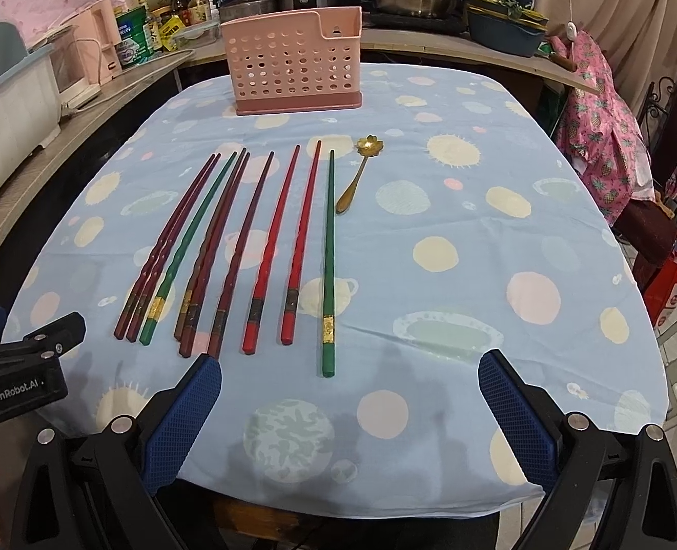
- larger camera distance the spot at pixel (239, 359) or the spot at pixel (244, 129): The spot at pixel (244, 129)
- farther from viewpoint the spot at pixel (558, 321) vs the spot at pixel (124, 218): The spot at pixel (124, 218)
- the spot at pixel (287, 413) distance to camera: 6.8 in
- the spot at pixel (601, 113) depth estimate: 23.6 in
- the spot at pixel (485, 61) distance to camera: 22.0 in
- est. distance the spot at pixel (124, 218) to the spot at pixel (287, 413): 11.1 in
